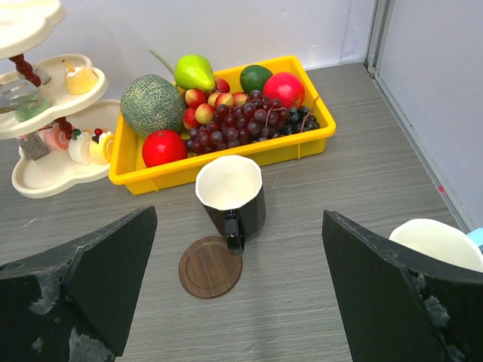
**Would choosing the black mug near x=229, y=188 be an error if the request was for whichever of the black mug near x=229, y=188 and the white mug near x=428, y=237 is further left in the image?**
no

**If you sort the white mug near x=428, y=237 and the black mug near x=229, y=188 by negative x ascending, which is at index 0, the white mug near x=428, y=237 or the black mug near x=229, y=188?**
the white mug

